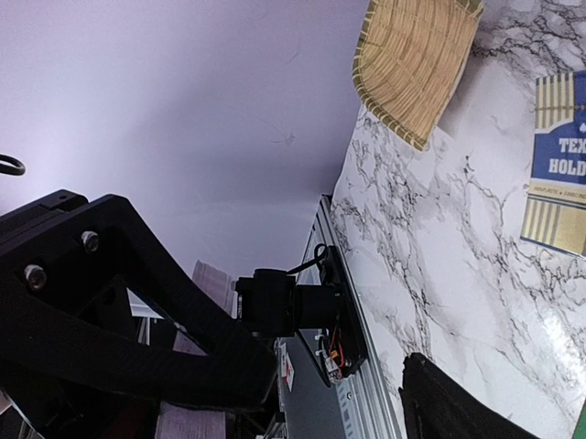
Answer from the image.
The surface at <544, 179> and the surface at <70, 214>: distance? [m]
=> As the crow flies, the surface at <544, 179> to the surface at <70, 214> is 0.202 meters.
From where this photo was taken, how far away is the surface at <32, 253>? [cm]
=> The surface at <32, 253> has a depth from the camera of 6.2 centimeters.
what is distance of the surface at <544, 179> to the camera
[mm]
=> The camera is separated from the surface at <544, 179> by 122 millimeters.
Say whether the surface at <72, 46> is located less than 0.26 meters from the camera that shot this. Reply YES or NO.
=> NO
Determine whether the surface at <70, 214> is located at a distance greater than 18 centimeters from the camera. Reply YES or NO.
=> NO
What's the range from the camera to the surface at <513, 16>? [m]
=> Relative to the camera, the surface at <513, 16> sits at a depth of 0.147 meters.
